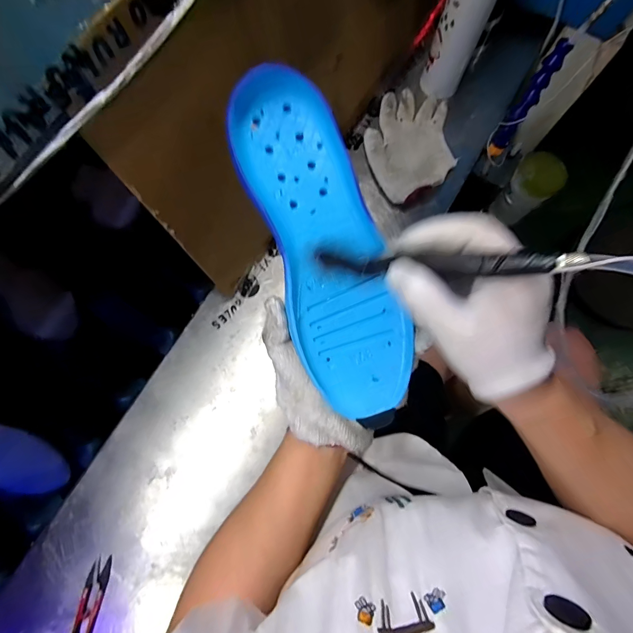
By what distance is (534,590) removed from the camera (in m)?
0.166

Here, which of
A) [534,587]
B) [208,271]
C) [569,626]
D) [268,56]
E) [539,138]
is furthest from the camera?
[539,138]

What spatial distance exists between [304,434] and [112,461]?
324 mm

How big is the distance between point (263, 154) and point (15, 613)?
0.604 m

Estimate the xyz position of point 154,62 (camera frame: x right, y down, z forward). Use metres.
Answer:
(-0.102, -0.161, 0.222)

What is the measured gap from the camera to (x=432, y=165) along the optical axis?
53.1 centimetres

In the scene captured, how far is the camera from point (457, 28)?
486mm

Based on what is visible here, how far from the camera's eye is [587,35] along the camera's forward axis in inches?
23.98

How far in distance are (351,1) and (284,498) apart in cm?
51.8

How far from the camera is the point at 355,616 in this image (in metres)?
0.180

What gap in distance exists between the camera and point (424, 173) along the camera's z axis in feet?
1.733

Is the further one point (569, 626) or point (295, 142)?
point (295, 142)

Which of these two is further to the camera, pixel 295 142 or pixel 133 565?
pixel 133 565

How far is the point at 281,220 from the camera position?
26.1 centimetres

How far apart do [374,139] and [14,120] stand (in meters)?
0.485

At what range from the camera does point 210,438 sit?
468mm

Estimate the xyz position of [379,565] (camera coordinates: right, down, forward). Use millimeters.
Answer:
(37, 146, 206)

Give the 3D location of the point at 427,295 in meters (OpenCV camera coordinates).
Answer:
(0.062, -0.012, 0.197)

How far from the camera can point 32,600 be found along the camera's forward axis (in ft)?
1.405

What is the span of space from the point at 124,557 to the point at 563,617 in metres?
0.482

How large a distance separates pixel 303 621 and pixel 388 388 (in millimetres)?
150

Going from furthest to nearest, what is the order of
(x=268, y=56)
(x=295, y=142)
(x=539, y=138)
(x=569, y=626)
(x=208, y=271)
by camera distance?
(x=539, y=138)
(x=208, y=271)
(x=268, y=56)
(x=295, y=142)
(x=569, y=626)
